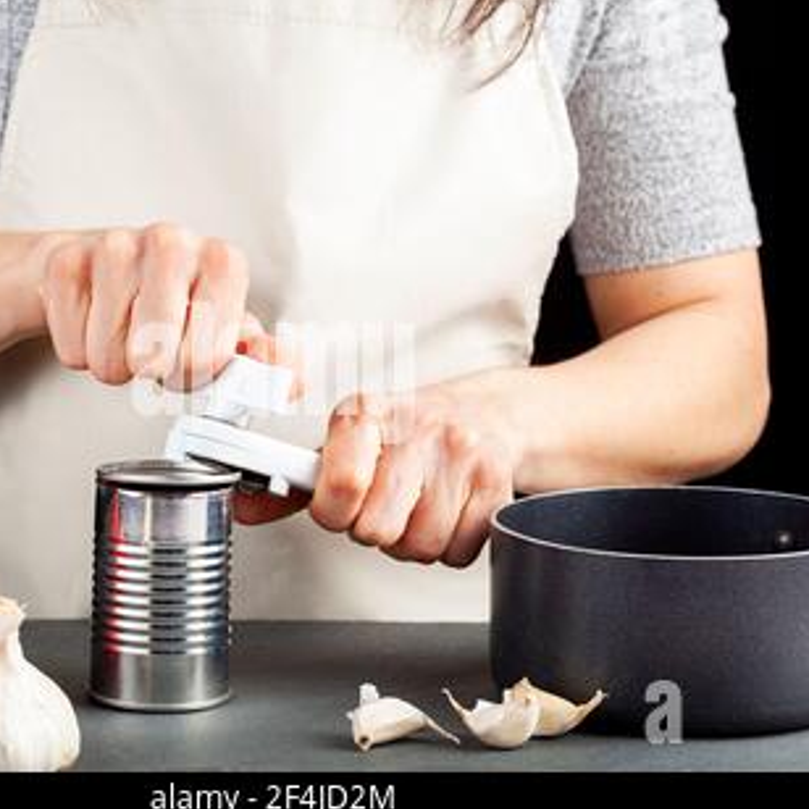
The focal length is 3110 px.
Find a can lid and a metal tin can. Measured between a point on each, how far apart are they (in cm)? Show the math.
Can lid: pixel (166, 474), depth ≈ 141.5 cm
Metal tin can: pixel (161, 587), depth ≈ 140.1 cm
Difference in the image plane ≈ 5.1 cm
Depth difference = 141.5 - 140.1 = 1.4 cm
Total distance = √(difference in the image plane² + depth difference²) = √(5.1² + 1.4²) = 5.3 cm
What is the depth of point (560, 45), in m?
1.829
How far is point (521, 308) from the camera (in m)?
1.834
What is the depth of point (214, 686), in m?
1.422
